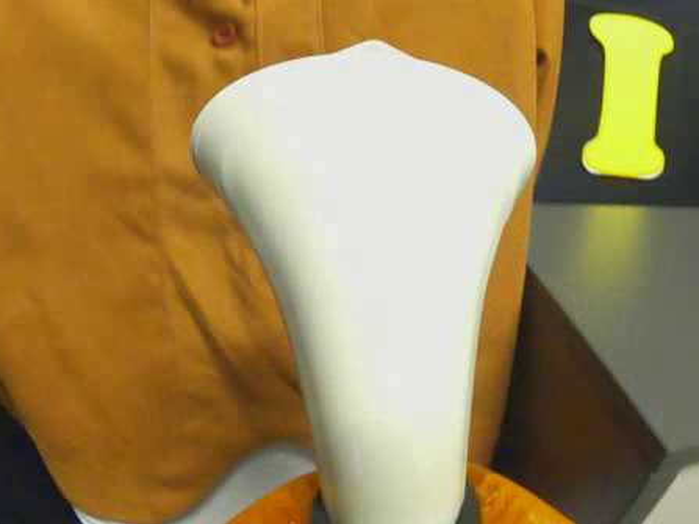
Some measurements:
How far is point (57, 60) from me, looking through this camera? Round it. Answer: 24cm
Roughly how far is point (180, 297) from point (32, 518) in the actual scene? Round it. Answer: 119cm
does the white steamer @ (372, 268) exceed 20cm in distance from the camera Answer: no
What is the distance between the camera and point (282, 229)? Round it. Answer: 11cm
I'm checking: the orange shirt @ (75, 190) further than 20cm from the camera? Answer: yes
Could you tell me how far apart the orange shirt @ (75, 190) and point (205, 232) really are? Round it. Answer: 9cm
